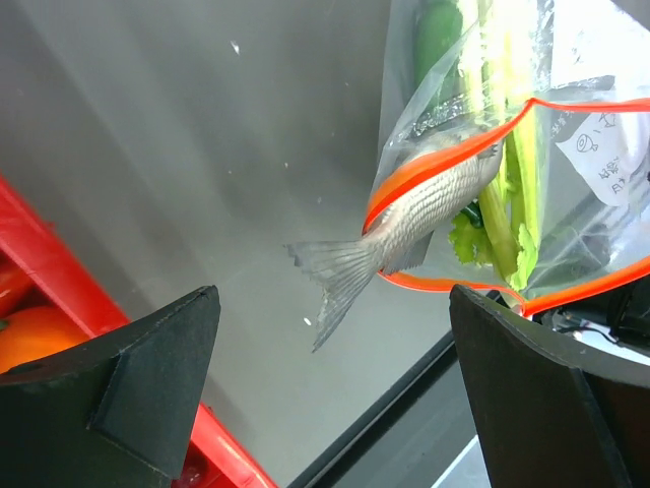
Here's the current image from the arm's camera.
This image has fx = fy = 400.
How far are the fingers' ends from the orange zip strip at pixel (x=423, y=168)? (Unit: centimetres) 6.7 cm
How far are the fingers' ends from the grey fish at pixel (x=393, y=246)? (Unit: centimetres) 5.9 cm
